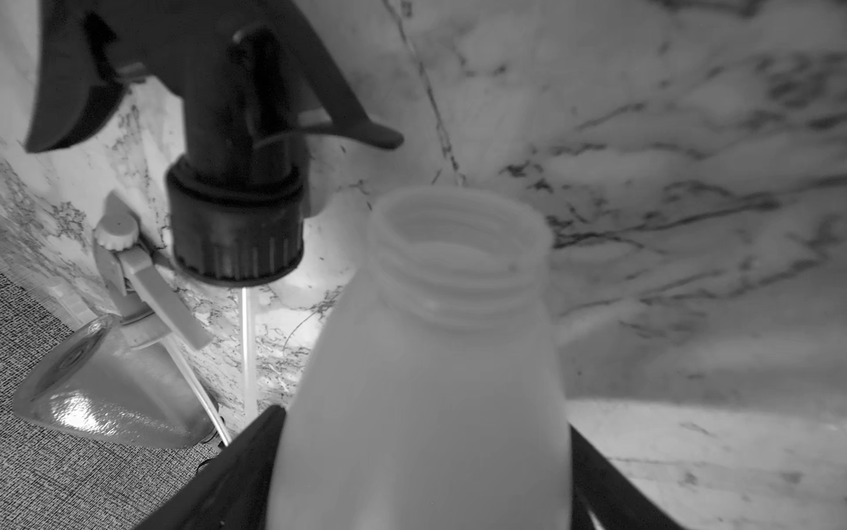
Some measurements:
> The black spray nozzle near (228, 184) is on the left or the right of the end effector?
The answer is left.
